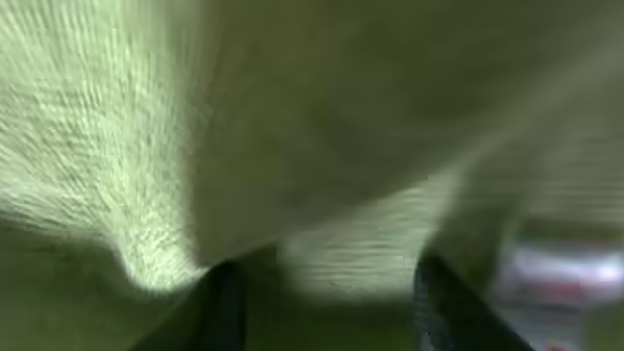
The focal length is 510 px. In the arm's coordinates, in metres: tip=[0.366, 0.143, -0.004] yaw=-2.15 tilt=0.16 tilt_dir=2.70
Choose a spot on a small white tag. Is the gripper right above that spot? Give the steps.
Small white tag: at (564, 277)
Spot straight below the gripper: (320, 262)
Offset right in the image ≈ 0.049 m
Offset up in the image ≈ -0.004 m
Image right, in the arm's axes = (cos(yaw), sin(yaw)) = (cos(-2.15), sin(-2.15)) = (-0.547, -0.837)
Image up, in the arm's axes = (-sin(yaw), cos(yaw)) = (0.837, -0.547)
Move = offset right × image right + offset up × image up = 0.049 × (-0.547, -0.837) + (-0.004) × (0.837, -0.547) = (-0.030, -0.039) m
Goal = tip + move = (0.366, 0.143) + (-0.030, -0.039) = (0.336, 0.104) m
Distance to move = √((-0.030)² + (-0.039)²) = 0.049 m
Lined up (within 0.02 m)? 0.049 ≥ 0.02, so no
